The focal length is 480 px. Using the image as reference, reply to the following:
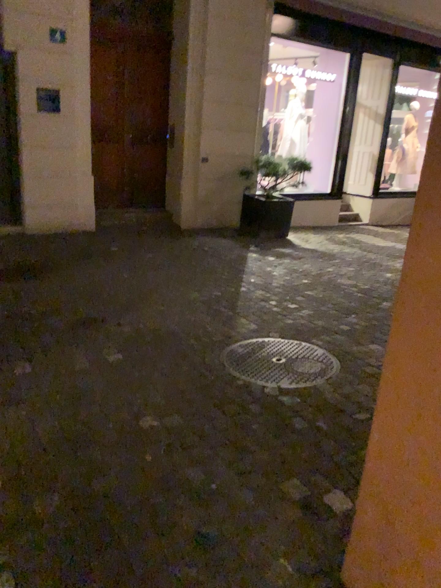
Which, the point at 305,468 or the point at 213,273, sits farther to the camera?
the point at 213,273

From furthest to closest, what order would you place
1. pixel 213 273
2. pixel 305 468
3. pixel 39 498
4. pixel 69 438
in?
pixel 213 273 → pixel 69 438 → pixel 305 468 → pixel 39 498

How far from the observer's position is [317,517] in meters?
1.67

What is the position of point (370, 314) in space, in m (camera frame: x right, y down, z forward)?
(1.18, 0.21, 3.81)

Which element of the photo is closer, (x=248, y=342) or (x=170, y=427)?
(x=170, y=427)

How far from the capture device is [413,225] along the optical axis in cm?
111

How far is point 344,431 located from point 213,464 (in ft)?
2.08

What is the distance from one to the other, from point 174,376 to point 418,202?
6.12 ft

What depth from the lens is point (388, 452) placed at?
1.22m

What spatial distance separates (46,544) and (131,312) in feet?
7.40

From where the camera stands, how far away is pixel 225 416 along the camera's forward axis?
7.52 feet

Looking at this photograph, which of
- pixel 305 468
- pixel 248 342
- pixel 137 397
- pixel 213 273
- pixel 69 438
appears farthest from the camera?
pixel 213 273

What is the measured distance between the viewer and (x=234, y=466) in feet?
6.32

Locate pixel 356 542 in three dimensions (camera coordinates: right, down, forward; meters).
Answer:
(0.39, 0.73, 1.38)

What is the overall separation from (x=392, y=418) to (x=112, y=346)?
2135mm

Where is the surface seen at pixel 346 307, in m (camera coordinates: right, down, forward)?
(1.04, 0.17, 3.97)

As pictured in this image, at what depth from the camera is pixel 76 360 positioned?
282 cm

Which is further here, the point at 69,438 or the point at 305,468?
the point at 69,438

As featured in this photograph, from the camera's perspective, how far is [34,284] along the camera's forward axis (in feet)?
14.3

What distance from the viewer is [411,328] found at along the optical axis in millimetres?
1115

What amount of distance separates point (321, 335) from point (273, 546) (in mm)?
1936

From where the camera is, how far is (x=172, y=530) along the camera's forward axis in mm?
1580

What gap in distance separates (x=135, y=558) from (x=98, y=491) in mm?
345
